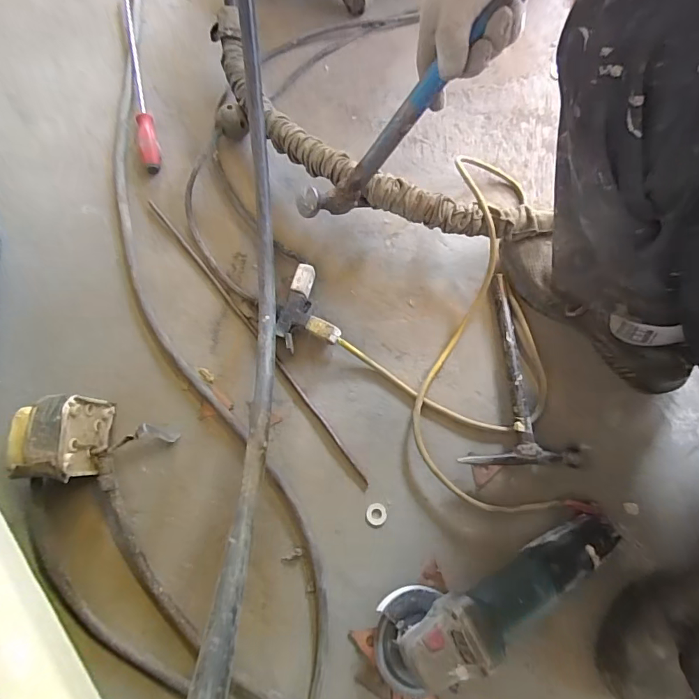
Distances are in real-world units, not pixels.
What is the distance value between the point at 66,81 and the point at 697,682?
103.5 centimetres

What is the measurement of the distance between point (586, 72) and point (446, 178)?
0.41 m

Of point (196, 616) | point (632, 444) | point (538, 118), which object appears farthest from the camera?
point (538, 118)

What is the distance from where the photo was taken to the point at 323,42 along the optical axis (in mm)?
702

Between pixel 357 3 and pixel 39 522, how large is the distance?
860mm

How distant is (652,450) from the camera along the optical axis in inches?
20.37

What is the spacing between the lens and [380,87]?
26.62 inches

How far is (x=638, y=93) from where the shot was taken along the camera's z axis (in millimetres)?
208

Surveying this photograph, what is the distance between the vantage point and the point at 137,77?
2.149ft

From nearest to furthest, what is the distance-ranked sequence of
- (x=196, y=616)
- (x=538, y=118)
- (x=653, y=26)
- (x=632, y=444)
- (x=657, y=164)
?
(x=653, y=26), (x=657, y=164), (x=196, y=616), (x=632, y=444), (x=538, y=118)

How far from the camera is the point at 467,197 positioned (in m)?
0.62

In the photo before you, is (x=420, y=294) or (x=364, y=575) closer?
(x=364, y=575)

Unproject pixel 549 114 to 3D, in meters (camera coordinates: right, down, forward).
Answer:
(0.303, -0.355, 0.660)

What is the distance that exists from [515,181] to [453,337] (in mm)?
263

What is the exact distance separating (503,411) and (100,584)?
19.38 inches

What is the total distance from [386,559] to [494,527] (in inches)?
4.94

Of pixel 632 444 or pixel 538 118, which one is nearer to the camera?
pixel 632 444

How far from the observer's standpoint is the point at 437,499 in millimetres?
500

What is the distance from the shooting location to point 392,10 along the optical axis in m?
0.72

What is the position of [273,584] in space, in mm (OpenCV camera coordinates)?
(-82, 254, 472)

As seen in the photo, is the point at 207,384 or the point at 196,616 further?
the point at 207,384

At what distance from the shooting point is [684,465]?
0.51 metres

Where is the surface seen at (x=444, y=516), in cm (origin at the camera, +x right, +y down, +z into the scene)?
(10.8, 18.9, 49.3)
